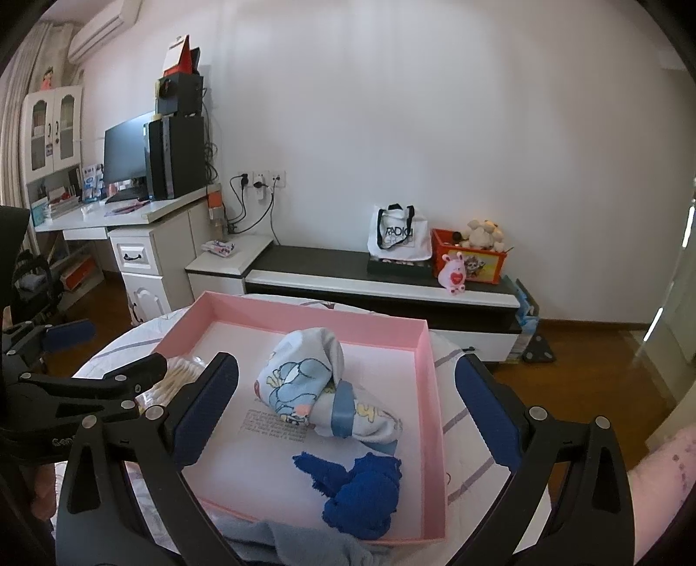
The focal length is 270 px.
Query: Could you estimate how far the pink box near column 429, row 392 is from the camera?
Result: The camera is 0.225 m from the pink box near column 429, row 392.
Query: Given the rolled light-blue printed cloth near column 313, row 383 and the spot at pixel column 345, row 181, return the one farther from the camera.
Result: Looks like the spot at pixel column 345, row 181.
Query: What's the difference between how far the spot at pixel column 532, row 262 is and how far the spot at pixel column 389, row 129 is from the camera?
Result: Something like 0.215 m.
Query: The spot at pixel column 570, row 329 or the spot at pixel column 255, row 113: which one is nearer the camera?
Result: Going with the spot at pixel column 255, row 113.
Query: Which one's further back, the spot at pixel column 409, row 196 or the spot at pixel column 195, row 196?
Result: That would be the spot at pixel column 409, row 196.
Query: Let me check the distance from the pink box near column 429, row 392 to the rolled light-blue printed cloth near column 313, row 383.
Result: They're about 0.111 m apart.
Query: How much is the distance from the spot at pixel column 255, row 113 to the spot at pixel column 389, row 129?
Result: I'd say 0.669 m.
